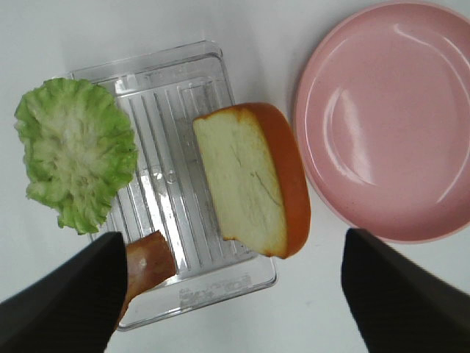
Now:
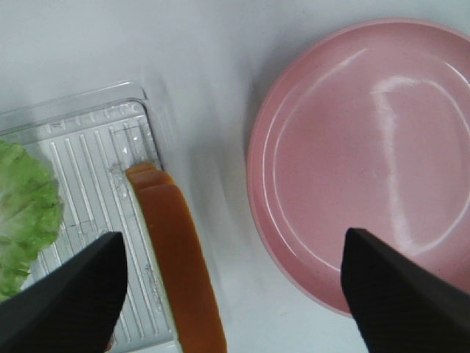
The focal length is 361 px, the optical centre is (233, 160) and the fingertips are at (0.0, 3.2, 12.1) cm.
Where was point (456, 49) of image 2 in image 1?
[453, 27]
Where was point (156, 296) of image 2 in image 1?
[213, 231]
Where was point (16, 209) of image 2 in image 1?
[104, 149]
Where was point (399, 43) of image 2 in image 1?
[411, 22]
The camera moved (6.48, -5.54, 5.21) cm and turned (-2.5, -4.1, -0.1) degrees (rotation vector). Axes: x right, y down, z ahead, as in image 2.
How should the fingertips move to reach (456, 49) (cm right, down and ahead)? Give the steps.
In image 1: (453, 27)
Lens distortion: small
With the camera's turn undone = (453, 27) rotated by (2.5, 4.1, 0.1) degrees = (495, 2)
Disparity in y = 2 - 49 = -47 px
Pixels from centre = 2 - 160 = -158 px
Depth = (focal length * move down - pixels from centre * move ahead) / disparity = (361 * (-5.54) - (-158) * 5.21) / (-47) = (-1999.94 - (-823.18)) / (-47) = -1176.76 / (-47) = 25.0 cm
Right of the camera ≈ 15.2 cm
Down from the camera ≈ -7.6 cm
Offset = (right, down, depth) - fingertips = (15.2, -7.6, 25.0) - (0.0, 3.2, 12.1) = (15.2, -10.8, 12.9) cm
Between the fingers? no
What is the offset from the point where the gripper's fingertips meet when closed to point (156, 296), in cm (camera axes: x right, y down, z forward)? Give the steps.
In image 1: (213, 231)
Lens distortion: small
With the camera's turn undone = (213, 231) rotated by (2.5, 4.1, 0.1) degrees = (239, 215)
Disparity in x = 239 - 156 = 83 px
Pixels from centre = 239 - 233 = 6 px
Depth = (focal length * move right - pixels from centre * move ahead) / disparity = (361 * 6.48 - 6 * 5.21) / 83 = (2339.28 - 31.26) / 83 = 2308.02 / 83 = 27.8 cm
Right of the camera = (x - centre x) * depth / focal length = (156 - 233) * 27.8 / 361 = -5.9 cm
Down from the camera = (y - centre y) * depth / focal length = (296 - 160) * 27.8 / 361 = 10.5 cm
Offset = (right, down, depth) - fingertips = (-5.9, 10.5, 27.8) - (0.0, 3.2, 12.1) = (-5.9, 7.3, 15.7) cm
Between the fingers? no
